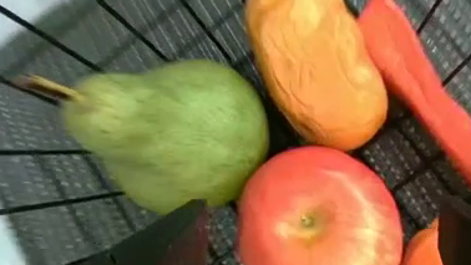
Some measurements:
Is a leftward sweep from the image centre the one that risks meeting the carrot?
(A) yes (B) no
(B)

In this photo, which edge of the red apple faces toward the carrot: left or right?
(A) right (B) left
(A)

Scanning the image right to left, which of the yellow-orange fruit @ 314,55 or the green pear would the arm reach last?
(A) the yellow-orange fruit (B) the green pear
(B)

For someone opposite the camera, to bring the green pear closer to the yellow-orange fruit @ 314,55, should I say move it to your right or left?
(A) right (B) left
(B)

In a Cartesian frame with y pointing up over the image, would subtracting the y of the yellow-orange fruit @ 314,55 from the y of the carrot give a positive or negative number?
(A) positive (B) negative
(B)

Rotate the picture 90 degrees anticlockwise: which edge, top or bottom, is the red apple now closer to?
(A) bottom (B) top
(B)

